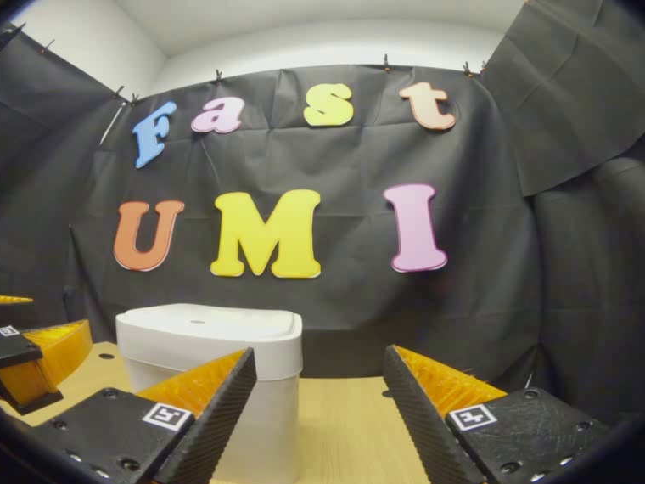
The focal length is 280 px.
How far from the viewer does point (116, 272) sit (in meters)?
0.83

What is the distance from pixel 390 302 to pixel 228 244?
1.794 feet

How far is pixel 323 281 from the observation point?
0.80 m

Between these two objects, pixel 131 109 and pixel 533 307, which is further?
pixel 131 109

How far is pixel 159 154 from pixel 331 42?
1.38m

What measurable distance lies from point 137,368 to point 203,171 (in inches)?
34.47

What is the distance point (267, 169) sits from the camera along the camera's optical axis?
892 mm

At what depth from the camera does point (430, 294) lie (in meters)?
0.74

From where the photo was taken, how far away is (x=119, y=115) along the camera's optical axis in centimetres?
103.7

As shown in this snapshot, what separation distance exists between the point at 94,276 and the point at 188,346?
3.448 feet

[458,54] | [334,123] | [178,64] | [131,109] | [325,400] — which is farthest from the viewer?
[178,64]

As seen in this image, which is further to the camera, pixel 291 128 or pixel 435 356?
pixel 291 128

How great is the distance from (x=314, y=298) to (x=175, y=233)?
1.826 feet

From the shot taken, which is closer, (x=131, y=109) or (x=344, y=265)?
(x=344, y=265)

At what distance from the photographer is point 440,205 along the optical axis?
2.504 ft

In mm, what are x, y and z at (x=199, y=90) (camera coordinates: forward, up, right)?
(1030, 838, -611)

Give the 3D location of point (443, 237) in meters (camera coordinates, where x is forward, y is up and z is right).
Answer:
(0.749, 0.014, 0.360)

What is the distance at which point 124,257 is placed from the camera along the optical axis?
0.85 meters

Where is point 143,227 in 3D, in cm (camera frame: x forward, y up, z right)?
(87.9, 5.9, -69.0)

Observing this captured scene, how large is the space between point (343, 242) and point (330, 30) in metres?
1.84

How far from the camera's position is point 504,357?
2.150ft

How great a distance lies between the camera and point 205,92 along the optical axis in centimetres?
102.5

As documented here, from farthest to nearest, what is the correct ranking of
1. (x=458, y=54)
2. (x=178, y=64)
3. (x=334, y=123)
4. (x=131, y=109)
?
(x=178, y=64) > (x=458, y=54) > (x=131, y=109) > (x=334, y=123)
